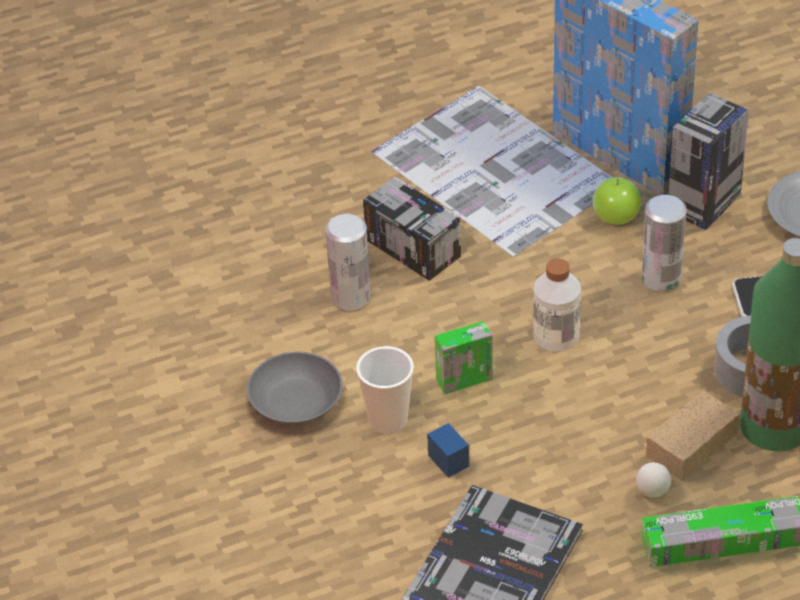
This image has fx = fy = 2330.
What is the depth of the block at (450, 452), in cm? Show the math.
Real span ≈ 6.1 cm
Edge pixels: (432, 431), (464, 468)
Span in the image = sqrt((464 - 432)^2 + (468 - 431)^2) = 49 px
Distance from the camera = focal length * real span / span in the image = 2330 * 6.1 / 49 = 290.1 cm
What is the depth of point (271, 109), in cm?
340.0
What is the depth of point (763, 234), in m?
3.179
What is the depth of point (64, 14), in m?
3.575
